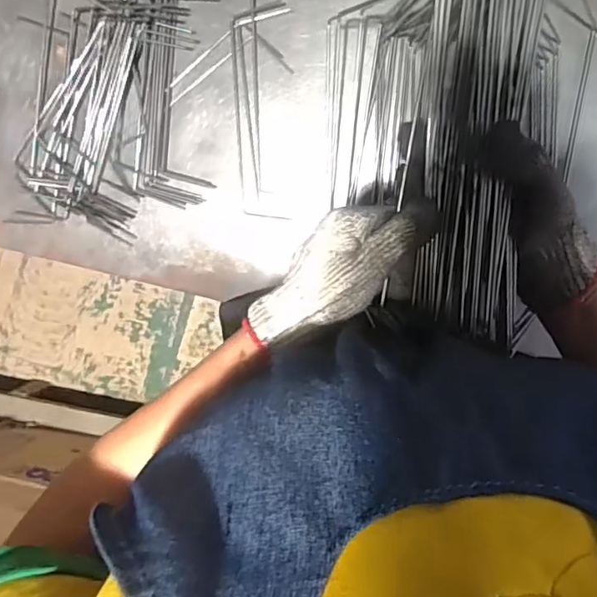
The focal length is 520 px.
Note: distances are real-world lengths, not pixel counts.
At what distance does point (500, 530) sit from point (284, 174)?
0.421m

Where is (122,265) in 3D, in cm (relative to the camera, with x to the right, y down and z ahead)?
(-18.8, -3.8, 59.4)

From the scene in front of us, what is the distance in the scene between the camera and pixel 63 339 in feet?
4.620

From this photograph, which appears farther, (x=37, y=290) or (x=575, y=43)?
(x=37, y=290)

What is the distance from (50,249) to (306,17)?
0.370m

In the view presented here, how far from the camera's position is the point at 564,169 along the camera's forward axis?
49.0 cm

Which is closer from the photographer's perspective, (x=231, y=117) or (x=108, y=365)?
(x=231, y=117)

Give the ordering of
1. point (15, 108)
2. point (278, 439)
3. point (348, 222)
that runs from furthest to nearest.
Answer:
point (15, 108)
point (348, 222)
point (278, 439)

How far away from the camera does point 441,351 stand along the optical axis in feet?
1.024

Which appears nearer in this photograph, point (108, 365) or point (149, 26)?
point (149, 26)

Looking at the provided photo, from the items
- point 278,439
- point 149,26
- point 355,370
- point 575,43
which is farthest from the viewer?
point 149,26

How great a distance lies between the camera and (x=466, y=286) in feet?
1.143

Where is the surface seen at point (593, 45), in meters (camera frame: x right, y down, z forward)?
(0.284, -0.244, 0.462)

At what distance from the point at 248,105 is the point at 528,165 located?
0.314 meters

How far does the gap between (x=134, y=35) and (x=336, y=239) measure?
1.148 feet

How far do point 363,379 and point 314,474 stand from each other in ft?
0.196

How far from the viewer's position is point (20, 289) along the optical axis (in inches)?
55.50

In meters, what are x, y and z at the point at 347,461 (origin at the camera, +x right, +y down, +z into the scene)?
(0.021, 0.066, 0.219)

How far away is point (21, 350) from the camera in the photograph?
1435 millimetres

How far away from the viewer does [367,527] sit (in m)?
0.197

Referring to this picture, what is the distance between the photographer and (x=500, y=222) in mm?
343

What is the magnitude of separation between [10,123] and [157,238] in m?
0.198

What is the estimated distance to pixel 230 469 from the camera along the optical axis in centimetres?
22.4
